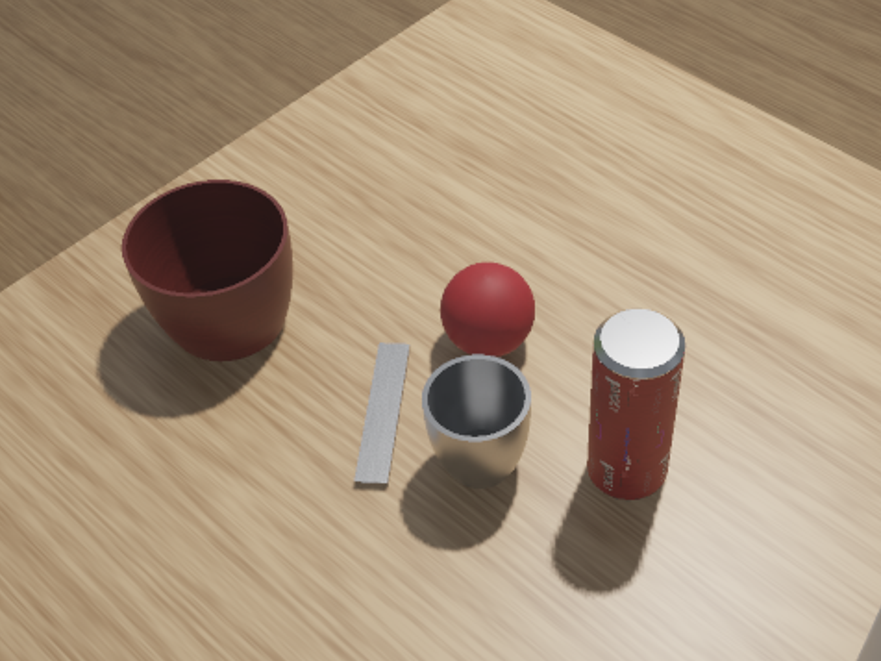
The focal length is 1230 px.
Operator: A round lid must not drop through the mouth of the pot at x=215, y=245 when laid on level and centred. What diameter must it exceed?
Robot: 0.106 m.
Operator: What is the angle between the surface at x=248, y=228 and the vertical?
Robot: 9 deg.
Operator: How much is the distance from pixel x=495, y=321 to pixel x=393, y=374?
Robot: 0.086 m.
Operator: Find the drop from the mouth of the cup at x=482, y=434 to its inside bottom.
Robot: 0.063 m.
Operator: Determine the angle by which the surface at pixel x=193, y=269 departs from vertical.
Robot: 17 deg.
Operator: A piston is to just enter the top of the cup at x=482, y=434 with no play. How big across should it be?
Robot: 0.061 m.
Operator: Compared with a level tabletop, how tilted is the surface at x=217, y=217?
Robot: 83 deg.
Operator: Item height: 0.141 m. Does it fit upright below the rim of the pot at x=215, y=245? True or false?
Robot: False.
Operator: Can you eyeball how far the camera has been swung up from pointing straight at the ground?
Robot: 41 deg.
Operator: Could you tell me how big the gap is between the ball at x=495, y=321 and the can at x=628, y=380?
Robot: 0.086 m.
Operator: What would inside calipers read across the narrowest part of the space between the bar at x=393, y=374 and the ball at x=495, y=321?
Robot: 0.030 m.
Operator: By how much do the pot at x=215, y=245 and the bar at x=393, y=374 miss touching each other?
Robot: 0.070 m.
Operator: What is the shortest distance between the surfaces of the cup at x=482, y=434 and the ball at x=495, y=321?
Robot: 0.040 m.
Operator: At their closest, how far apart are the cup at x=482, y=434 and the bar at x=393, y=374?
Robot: 0.033 m.
